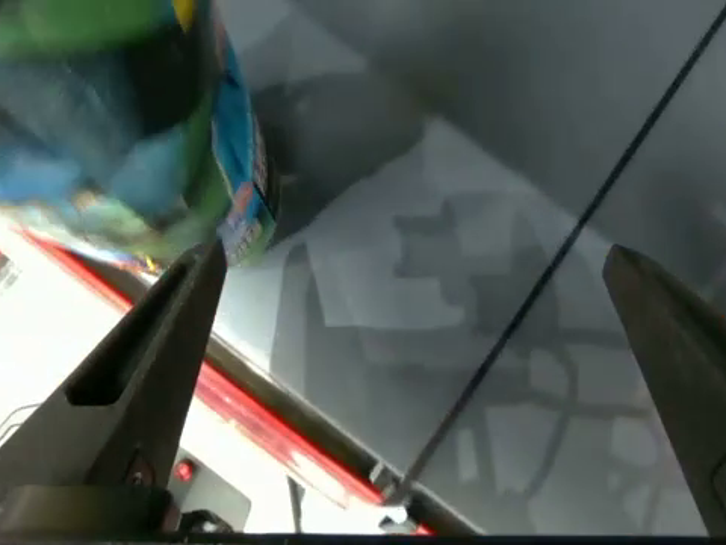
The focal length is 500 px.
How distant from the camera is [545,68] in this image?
0.223 metres

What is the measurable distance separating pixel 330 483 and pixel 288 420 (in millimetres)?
29

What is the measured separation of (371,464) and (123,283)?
0.116m

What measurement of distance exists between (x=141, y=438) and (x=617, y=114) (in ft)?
0.759

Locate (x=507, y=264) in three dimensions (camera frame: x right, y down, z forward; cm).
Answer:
(6.0, -0.3, 20.2)

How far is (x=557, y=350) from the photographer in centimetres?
19.7

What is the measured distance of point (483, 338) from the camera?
0.640ft

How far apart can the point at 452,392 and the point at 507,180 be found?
93 millimetres

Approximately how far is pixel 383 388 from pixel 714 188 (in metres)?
0.178

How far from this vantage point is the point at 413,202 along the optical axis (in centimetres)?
20.5

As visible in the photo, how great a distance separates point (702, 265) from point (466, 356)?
11.7cm

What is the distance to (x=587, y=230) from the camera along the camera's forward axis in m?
0.208

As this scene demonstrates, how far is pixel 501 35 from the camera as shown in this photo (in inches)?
8.82

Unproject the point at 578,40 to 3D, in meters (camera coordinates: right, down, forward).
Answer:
(0.102, -0.110, 0.227)

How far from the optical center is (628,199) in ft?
0.701

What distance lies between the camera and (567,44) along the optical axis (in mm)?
226

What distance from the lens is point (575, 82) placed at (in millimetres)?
223

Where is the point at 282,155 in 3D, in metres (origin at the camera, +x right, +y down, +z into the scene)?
(-0.033, -0.048, 0.205)
